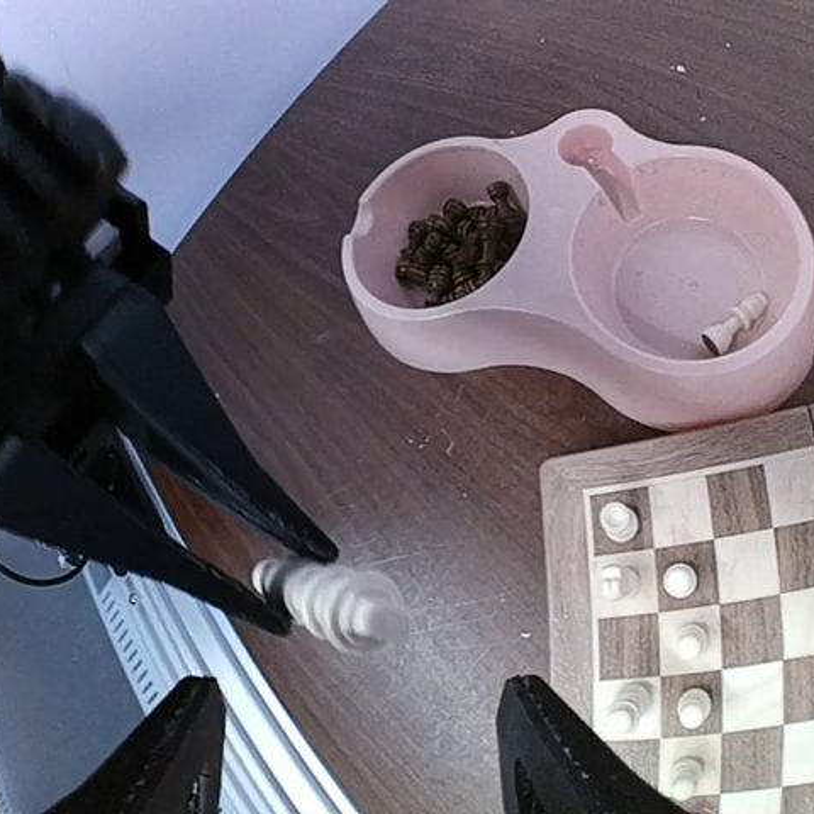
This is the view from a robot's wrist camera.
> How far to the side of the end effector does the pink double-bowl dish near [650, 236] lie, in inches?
6.8 inches right
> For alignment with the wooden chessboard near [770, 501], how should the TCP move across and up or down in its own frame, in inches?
7.5 inches right and 1.6 inches down
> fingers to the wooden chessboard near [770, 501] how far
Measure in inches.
8.9 inches
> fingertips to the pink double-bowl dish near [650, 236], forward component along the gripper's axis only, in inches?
9.9 inches
